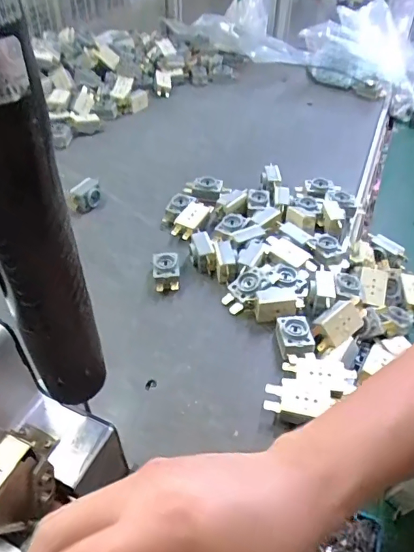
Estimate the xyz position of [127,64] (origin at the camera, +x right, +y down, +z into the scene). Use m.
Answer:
(-0.140, -0.372, 0.781)

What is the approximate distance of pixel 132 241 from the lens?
20.24 inches

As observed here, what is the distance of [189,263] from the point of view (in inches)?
18.95

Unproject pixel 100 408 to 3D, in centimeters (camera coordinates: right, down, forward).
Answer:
(-8.7, 10.9, 36.5)

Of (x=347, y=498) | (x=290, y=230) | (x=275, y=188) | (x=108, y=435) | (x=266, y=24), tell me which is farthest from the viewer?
(x=266, y=24)

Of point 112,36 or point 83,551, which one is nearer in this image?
point 83,551

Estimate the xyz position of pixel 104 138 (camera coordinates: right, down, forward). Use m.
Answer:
(-0.160, -0.214, 0.689)

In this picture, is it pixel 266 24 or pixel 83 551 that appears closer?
pixel 83 551

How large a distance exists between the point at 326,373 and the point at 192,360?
115 millimetres

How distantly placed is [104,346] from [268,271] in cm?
17.5

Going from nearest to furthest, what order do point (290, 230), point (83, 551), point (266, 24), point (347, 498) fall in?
point (83, 551), point (347, 498), point (290, 230), point (266, 24)

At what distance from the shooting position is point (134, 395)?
37.3cm

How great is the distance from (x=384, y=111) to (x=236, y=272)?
537mm

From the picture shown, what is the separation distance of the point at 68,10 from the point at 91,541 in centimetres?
256.1

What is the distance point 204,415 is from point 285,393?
0.068 m

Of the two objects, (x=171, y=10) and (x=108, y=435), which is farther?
(x=171, y=10)

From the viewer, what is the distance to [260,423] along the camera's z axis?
35.2 centimetres

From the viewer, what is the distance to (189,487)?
0.188 metres

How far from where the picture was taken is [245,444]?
13.44 inches

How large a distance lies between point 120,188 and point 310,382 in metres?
0.365

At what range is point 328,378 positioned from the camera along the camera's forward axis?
1.175 feet

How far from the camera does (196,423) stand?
352 millimetres

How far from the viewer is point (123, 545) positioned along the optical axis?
6.39 inches
